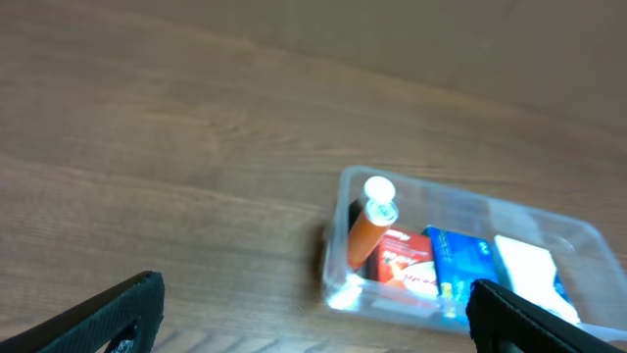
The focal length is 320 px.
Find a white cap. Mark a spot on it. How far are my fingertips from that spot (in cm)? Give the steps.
Where the fingertips would meet: at (311, 290), depth ≈ 9.5 cm
White cap: at (379, 190), depth ≈ 30.5 cm
Forward = object depth - fingertip depth = 30.5 - 9.5 = 21.0 cm
Right of the fingertips ≈ 6.3 cm
Down from the fingertips ≈ -2.1 cm
Total distance = √(forward² + right² + down²) = √(21.0² + 6.3² + (-2.1)²) = 22.0 cm
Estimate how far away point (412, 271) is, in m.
0.353
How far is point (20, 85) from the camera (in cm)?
42.0
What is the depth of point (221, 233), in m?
0.363
